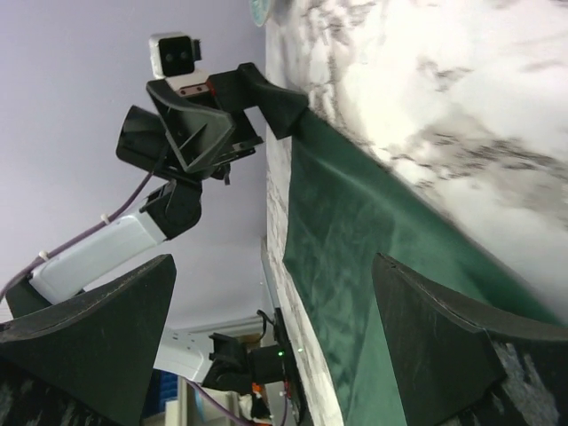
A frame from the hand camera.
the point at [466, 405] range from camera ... 7.3 cm.
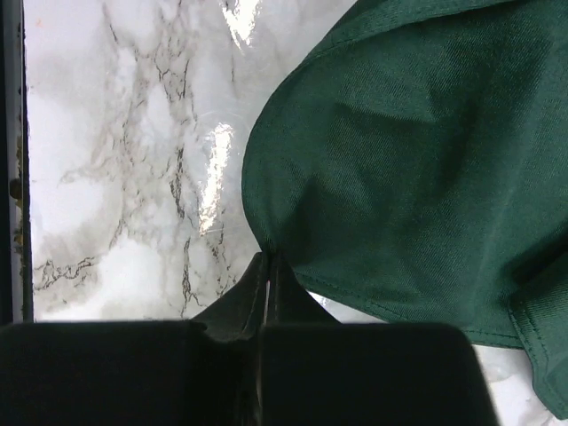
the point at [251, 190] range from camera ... 14.4 cm.
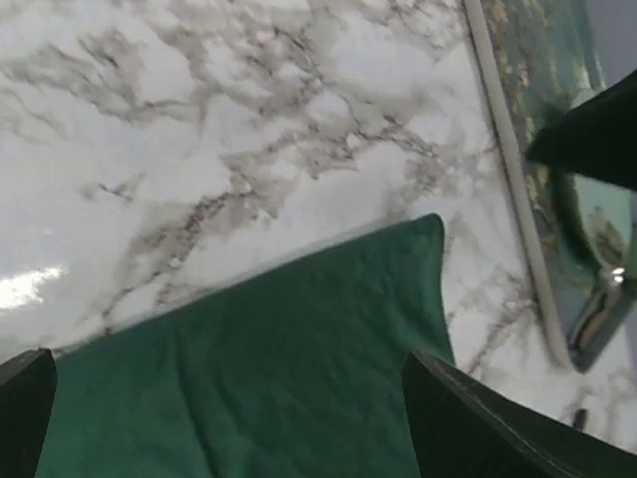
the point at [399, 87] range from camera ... 47.3 cm.
